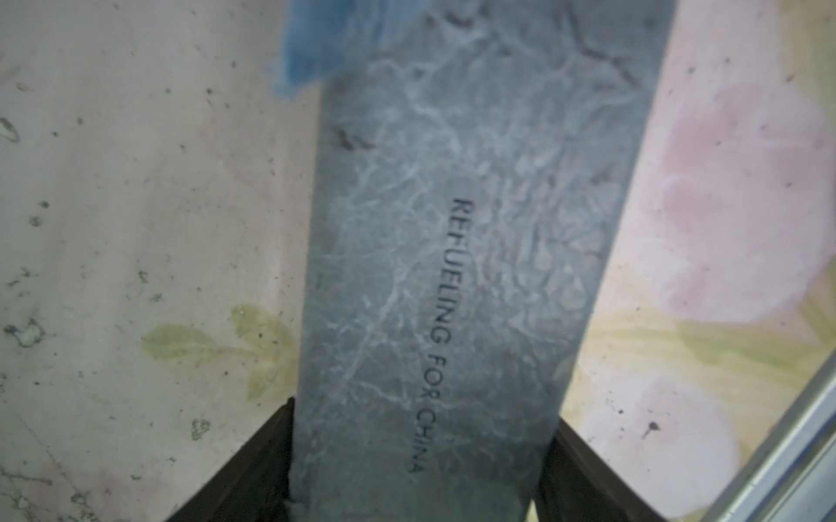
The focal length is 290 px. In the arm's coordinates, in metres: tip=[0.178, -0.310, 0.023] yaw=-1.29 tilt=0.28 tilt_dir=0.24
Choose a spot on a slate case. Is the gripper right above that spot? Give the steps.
Slate case: pixel (452, 271)
Spot straight below the gripper: (413, 420)
Gap right in the image ≈ 0.009 m
Gap up in the image ≈ 0.052 m
Image right, in the arm's axes = (cos(yaw), sin(yaw)) = (cos(-1.29), sin(-1.29)) = (0.277, -0.961)
Image up, in the arm's axes = (-sin(yaw), cos(yaw)) = (0.961, 0.277)
Move = gap right * image right + gap up * image up = 0.009 * (0.277, -0.961) + 0.052 * (0.961, 0.277) = (0.052, 0.006) m
Goal = tip + move = (0.178, -0.310) + (0.052, 0.006) = (0.230, -0.304) m
Distance to move = sqrt(0.052^2 + 0.006^2) = 0.052 m
Lined up (within 0.02 m)? 0.052 >= 0.02, so no
